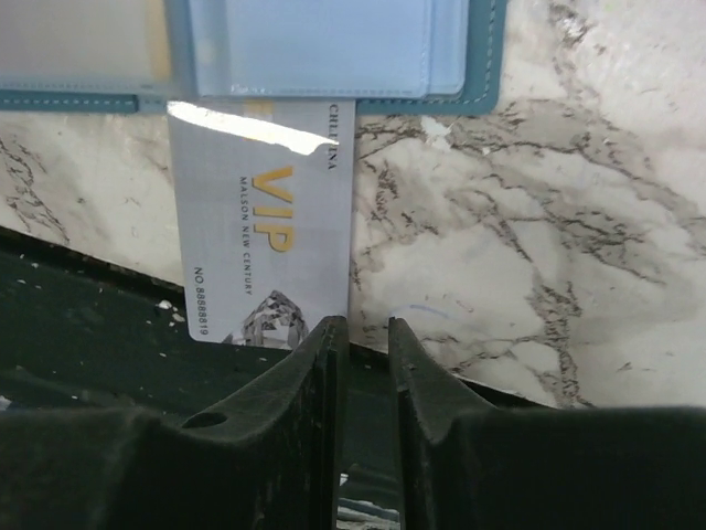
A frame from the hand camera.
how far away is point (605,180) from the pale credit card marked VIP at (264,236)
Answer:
approximately 104 millimeters
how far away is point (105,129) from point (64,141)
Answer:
approximately 14 millimeters
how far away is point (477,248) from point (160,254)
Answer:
approximately 101 millimeters
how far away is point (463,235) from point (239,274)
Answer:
approximately 72 millimeters
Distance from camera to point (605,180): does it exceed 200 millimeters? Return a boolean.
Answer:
false
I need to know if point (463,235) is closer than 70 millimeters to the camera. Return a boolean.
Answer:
false
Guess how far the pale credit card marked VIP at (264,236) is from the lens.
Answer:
approximately 152 millimeters
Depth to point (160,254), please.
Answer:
approximately 158 millimeters
